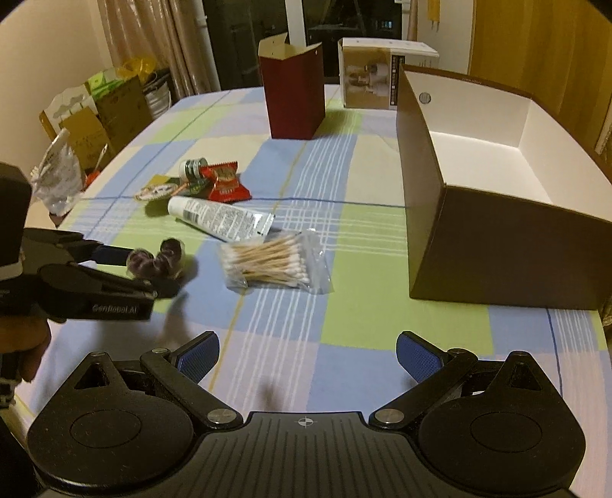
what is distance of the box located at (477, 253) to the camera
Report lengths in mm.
I'd say 175 mm.

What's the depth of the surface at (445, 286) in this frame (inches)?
Approximately 8.3 in.

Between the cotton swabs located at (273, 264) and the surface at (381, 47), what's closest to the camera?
The cotton swabs located at (273, 264), by the look of it.

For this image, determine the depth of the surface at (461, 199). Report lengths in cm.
Estimated at 14.6 cm.

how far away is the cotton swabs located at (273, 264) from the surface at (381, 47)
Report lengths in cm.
~44.1 cm

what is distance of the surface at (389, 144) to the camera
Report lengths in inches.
Around 15.6 in.

